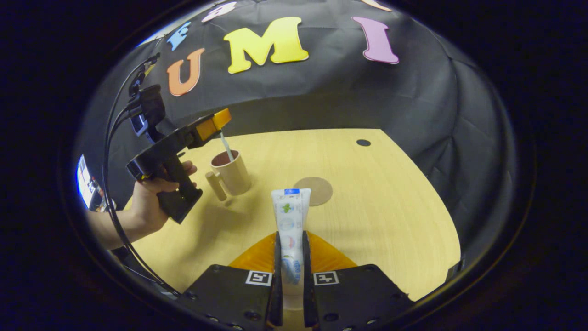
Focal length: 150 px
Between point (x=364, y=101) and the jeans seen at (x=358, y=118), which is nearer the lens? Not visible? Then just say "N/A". N/A
Camera distance of the toothpaste seen at (x=291, y=225)? (in centimetres) Leave out the unit. Not visible? Then just say "N/A". 13.3
